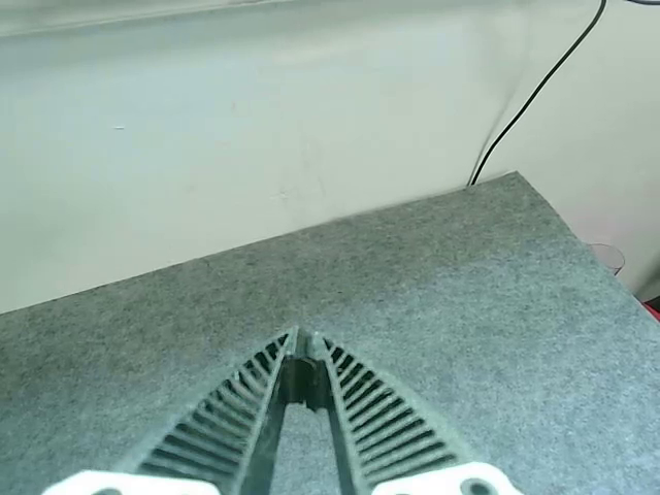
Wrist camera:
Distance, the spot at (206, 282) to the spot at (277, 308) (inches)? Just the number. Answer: 2.8
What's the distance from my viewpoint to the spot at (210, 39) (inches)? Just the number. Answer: 11.7
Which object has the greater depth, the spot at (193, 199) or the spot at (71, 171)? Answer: spot at (193, 199)
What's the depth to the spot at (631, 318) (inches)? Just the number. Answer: 15.7
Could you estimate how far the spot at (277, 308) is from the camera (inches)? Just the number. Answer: 15.8
